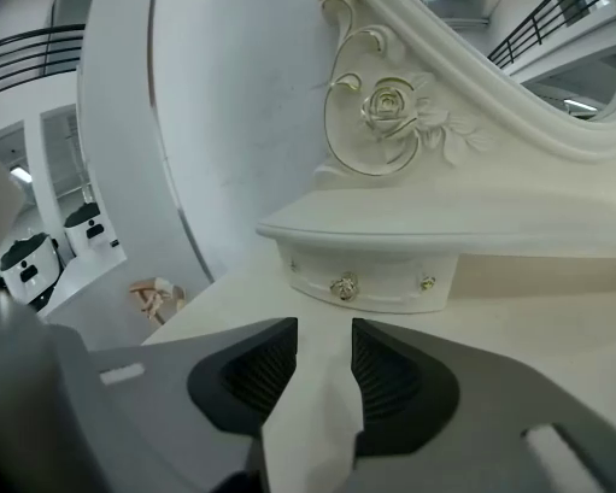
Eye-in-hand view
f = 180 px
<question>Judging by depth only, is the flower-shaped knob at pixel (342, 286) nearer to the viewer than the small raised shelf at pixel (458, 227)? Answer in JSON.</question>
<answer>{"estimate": false}</answer>
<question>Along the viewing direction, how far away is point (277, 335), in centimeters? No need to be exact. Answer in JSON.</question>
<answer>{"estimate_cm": 8}</answer>
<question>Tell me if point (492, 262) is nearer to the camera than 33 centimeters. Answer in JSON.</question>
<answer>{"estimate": true}</answer>
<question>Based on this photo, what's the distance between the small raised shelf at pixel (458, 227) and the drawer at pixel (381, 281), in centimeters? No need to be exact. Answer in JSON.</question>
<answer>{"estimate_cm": 8}</answer>
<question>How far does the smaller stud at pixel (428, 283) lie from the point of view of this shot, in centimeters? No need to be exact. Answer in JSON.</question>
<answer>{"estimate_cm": 14}</answer>
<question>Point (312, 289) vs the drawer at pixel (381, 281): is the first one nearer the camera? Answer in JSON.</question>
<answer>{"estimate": false}</answer>
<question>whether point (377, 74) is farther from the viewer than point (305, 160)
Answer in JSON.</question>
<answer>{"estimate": false}</answer>
